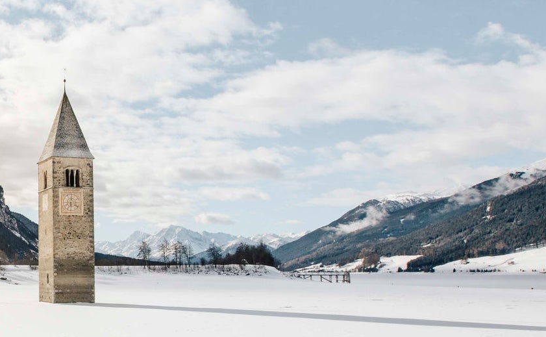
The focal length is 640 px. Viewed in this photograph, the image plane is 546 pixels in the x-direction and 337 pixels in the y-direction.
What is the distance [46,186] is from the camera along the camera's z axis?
4579cm

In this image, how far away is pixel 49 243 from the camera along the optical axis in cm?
4364

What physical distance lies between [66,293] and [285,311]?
1591 centimetres

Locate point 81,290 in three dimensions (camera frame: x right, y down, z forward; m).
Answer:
(-13.15, 8.37, 43.25)

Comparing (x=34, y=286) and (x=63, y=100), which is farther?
(x=34, y=286)

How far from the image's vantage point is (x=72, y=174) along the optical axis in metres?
44.8

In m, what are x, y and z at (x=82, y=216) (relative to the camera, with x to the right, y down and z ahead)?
(-13.35, 3.35, 44.21)

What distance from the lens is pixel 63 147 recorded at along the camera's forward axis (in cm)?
4506

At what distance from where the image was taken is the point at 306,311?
122ft

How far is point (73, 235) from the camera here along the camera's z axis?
143 ft

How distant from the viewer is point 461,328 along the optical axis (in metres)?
27.5

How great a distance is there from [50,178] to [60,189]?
1105 millimetres

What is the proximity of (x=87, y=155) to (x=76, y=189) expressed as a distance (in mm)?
2723

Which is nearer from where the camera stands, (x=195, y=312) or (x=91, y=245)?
(x=195, y=312)

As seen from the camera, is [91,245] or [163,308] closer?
[163,308]

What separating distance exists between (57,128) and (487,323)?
1238 inches

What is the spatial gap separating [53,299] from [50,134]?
12179mm

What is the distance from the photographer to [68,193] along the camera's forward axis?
44209 mm

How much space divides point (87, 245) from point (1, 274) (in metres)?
39.2

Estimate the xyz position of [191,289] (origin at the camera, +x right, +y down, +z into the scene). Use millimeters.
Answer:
(-8054, 12036, 63110)

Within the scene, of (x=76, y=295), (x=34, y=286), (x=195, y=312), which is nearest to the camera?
(x=195, y=312)

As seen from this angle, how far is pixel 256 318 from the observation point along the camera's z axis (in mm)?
31128

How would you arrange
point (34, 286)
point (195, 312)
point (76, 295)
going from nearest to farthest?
point (195, 312)
point (76, 295)
point (34, 286)
